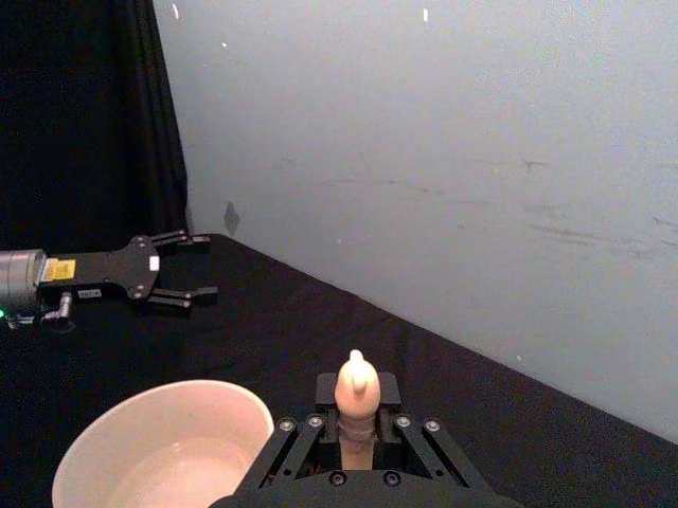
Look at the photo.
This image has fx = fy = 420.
the spot at (77, 301) depth value = 37 centimetres
the spot at (478, 368) distance to camera = 44 centimetres
Euclidean distance the spot at (42, 348) to the spot at (478, 368) = 53 centimetres
deeper object, the spot at (555, 367) vs the spot at (212, 241) = The spot at (212, 241)
Euclidean the spot at (245, 374)–the spot at (555, 367) = 33 centimetres
the spot at (42, 348) distance to camera = 52 centimetres
